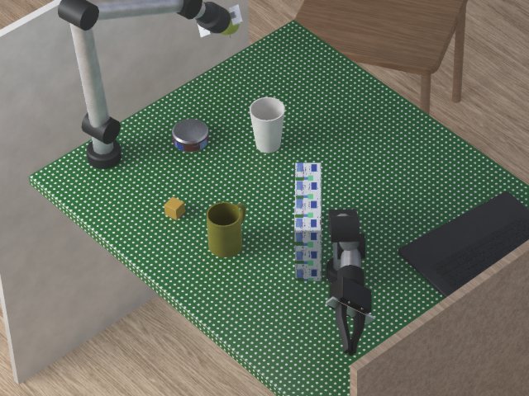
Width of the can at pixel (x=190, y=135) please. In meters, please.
0.08 m
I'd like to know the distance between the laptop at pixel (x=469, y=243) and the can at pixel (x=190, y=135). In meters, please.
0.71 m
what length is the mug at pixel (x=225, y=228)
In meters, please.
0.12 m
